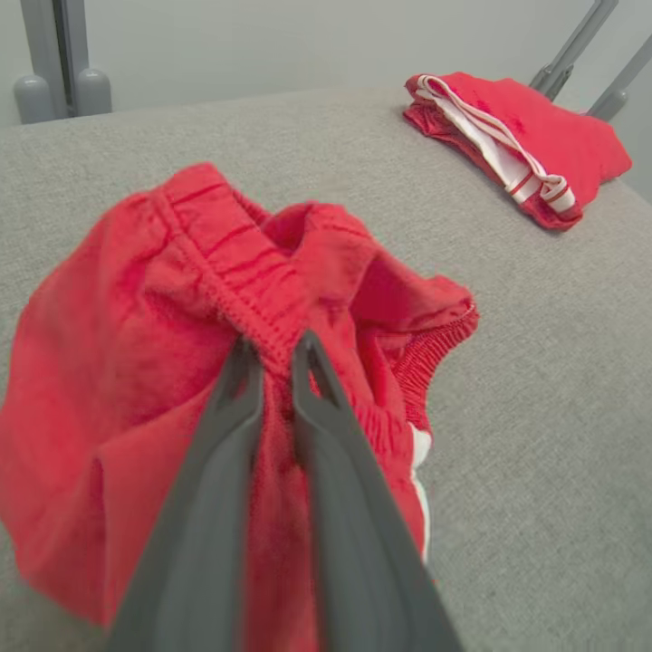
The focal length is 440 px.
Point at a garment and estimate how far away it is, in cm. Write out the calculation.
Pixel: (549, 152)
Edges: (448, 75), (596, 191)
Apparent size = √((596 − 448)² + (191 − 75)²) = 188 px
Real size ≈ 15.8 cm
Depth = focal length × real size ÷ apparent size = 440 × 15.8 ÷ 188 = 37.0 cm
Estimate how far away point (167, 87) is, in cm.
58.7
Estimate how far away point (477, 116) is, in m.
0.344
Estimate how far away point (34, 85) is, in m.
0.486
